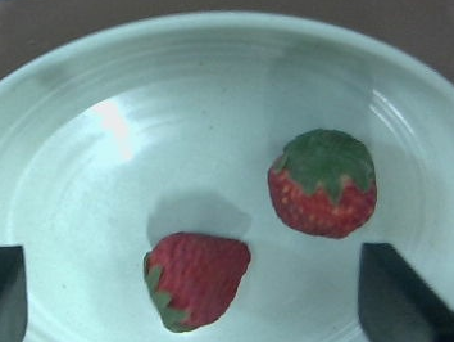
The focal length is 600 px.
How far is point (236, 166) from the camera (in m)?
0.195
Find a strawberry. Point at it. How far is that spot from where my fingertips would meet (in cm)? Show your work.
Where the fingertips would meet: at (191, 260), depth ≈ 15.9 cm
Strawberry: at (194, 270), depth ≈ 19.9 cm
Ahead = object depth − fingertip depth = 19.9 − 15.9 = 4.0 cm
Right of the fingertips ≈ 0.4 cm
Down from the fingertips ≈ 1.3 cm
Total distance = √(ahead² + right² + down²) = √(4.0² + 0.4² + 1.3²) = 4.2 cm
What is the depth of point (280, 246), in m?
0.215
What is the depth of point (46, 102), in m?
0.171
